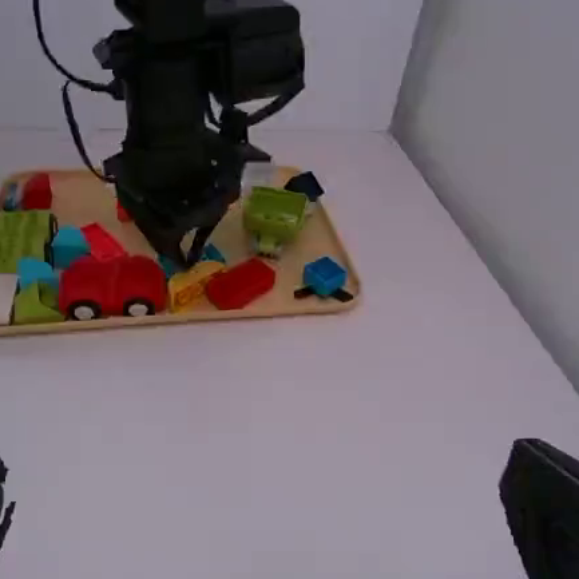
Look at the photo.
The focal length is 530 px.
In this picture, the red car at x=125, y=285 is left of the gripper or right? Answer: Left.
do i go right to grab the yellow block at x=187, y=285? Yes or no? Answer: No.
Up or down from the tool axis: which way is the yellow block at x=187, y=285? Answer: Down.
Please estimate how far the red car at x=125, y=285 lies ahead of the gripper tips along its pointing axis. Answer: 35.6cm.
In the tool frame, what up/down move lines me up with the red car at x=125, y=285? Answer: 14.0cm down.
